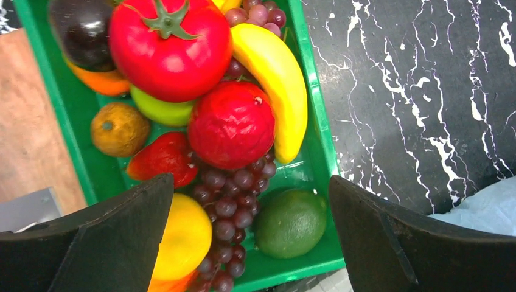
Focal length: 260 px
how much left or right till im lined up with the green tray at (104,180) 15.0 centimeters left, approximately.
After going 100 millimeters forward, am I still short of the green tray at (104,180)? no
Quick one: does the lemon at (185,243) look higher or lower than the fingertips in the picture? The lemon at (185,243) is lower in the picture.
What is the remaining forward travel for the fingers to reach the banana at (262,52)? 11.2 centimeters from the fingertips.
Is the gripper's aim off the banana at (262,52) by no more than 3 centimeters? yes
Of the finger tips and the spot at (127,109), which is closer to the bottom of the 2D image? The finger tips are nearer the bottom of the 2D image than the spot at (127,109).
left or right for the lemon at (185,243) Confirmed: left.
